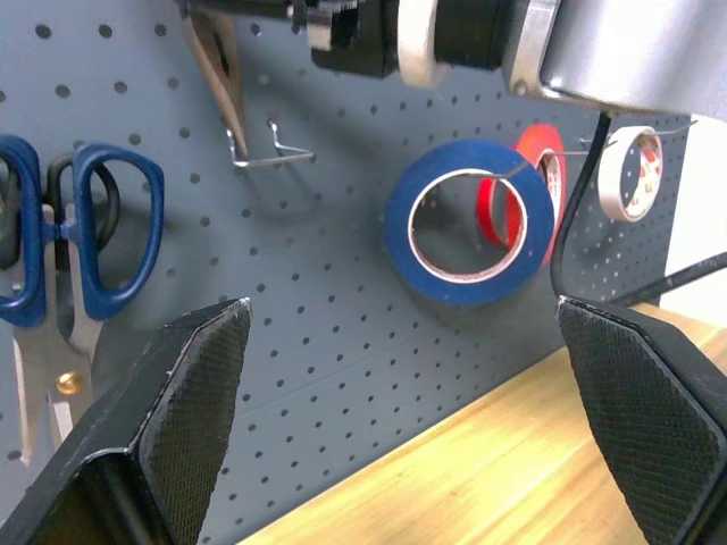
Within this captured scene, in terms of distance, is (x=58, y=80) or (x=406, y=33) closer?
(x=406, y=33)

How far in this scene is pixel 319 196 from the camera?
11.69 inches

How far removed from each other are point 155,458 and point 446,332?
0.372 meters

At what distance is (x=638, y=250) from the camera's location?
0.575 m

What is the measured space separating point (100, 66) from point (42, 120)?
0.126 ft

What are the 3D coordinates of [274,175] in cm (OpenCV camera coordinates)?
(-5.3, -6.2, 27.4)

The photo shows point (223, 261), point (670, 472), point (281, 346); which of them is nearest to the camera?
point (670, 472)

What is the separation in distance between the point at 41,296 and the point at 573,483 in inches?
14.88

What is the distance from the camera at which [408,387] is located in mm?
409

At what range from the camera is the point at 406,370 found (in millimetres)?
400

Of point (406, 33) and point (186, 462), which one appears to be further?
point (406, 33)

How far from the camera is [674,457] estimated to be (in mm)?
66

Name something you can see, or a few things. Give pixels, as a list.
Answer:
- wire hook [266,160]

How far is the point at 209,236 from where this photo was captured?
263mm

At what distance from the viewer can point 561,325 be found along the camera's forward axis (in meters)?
0.107

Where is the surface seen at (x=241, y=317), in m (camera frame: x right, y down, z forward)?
(-0.026, 0.009, 0.098)

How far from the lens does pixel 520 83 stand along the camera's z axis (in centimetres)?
14.5

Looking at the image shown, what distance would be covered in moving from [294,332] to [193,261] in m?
0.092
